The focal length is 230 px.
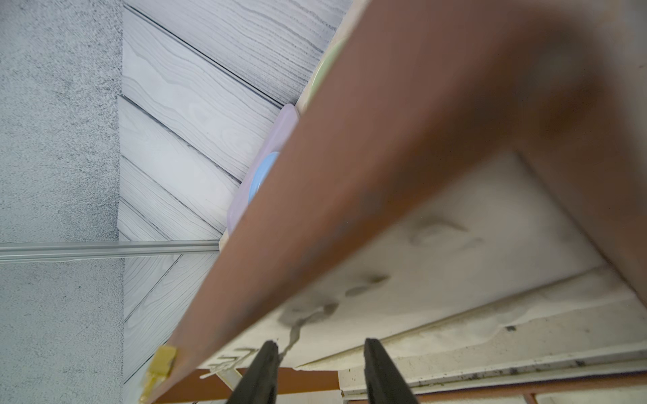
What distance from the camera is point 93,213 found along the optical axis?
49.5 centimetres

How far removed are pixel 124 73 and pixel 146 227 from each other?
1.225 feet

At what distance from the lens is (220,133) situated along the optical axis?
430 mm

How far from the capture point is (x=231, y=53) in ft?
1.089

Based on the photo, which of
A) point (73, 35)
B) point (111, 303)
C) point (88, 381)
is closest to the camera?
point (73, 35)

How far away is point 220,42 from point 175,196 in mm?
338

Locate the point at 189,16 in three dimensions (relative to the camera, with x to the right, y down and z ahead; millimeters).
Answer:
(-167, -236, 290)

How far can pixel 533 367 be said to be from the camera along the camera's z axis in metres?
0.122

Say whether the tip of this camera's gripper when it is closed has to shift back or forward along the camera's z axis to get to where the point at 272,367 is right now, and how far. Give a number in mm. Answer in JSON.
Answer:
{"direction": "back", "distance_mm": 18}

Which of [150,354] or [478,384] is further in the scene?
[150,354]

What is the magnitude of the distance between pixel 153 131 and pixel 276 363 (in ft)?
1.486

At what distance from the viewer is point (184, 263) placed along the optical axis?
25.73 inches

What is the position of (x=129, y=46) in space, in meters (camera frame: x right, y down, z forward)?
(-0.252, -0.206, 0.300)

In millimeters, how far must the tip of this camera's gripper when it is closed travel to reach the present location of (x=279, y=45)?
379

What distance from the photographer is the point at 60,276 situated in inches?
20.51

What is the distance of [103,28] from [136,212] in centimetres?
36.7

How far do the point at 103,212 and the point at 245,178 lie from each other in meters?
0.316

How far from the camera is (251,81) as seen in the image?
0.372 meters

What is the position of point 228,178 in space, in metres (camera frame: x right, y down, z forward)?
(-0.212, -0.073, 0.524)

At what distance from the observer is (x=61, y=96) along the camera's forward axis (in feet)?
1.045

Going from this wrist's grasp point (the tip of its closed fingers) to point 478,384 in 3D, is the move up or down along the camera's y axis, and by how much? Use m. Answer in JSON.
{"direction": "down", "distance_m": 0.048}

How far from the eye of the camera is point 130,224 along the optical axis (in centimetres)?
55.5

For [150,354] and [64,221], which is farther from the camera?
[150,354]

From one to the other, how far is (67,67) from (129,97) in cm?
6.5

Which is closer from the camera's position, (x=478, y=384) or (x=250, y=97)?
(x=478, y=384)

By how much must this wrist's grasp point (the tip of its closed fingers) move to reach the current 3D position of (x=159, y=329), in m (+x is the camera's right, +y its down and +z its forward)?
(-0.405, 0.223, 0.475)

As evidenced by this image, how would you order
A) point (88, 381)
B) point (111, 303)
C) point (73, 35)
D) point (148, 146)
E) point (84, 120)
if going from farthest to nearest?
point (111, 303), point (88, 381), point (148, 146), point (84, 120), point (73, 35)
